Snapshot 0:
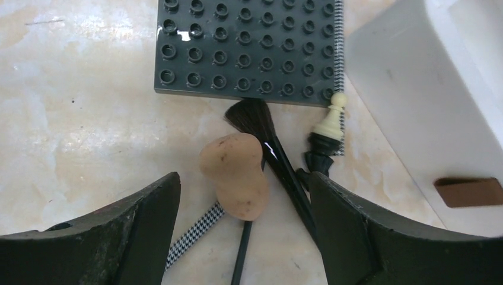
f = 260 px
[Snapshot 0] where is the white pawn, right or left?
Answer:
right
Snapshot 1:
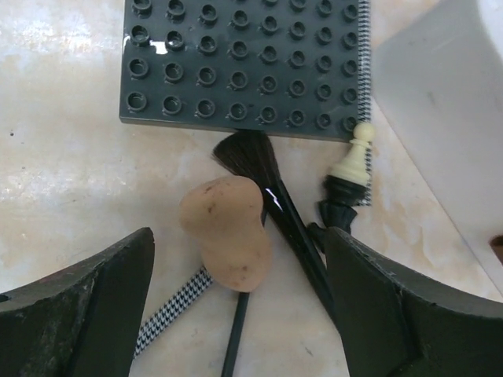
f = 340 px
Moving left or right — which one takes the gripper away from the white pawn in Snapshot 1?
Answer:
left
